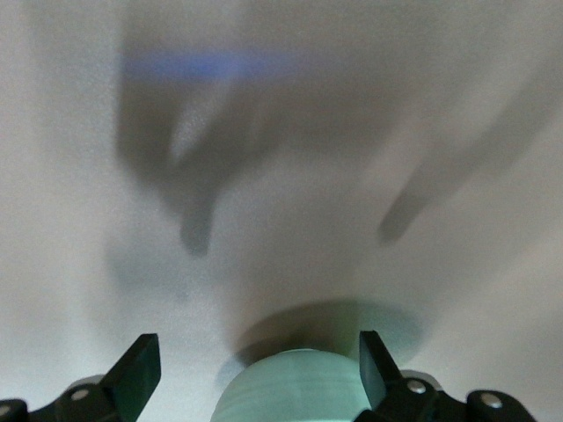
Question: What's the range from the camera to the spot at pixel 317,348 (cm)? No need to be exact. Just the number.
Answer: 23

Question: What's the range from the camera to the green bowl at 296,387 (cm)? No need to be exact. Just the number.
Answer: 19

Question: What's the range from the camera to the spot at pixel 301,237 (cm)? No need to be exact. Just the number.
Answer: 16

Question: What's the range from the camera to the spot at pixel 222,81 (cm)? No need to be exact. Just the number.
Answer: 11

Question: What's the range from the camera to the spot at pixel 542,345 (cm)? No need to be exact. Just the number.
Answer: 25

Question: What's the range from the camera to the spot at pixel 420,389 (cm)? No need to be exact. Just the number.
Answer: 10

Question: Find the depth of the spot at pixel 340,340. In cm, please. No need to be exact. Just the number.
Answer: 23

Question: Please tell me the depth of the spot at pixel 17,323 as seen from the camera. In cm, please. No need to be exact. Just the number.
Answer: 20

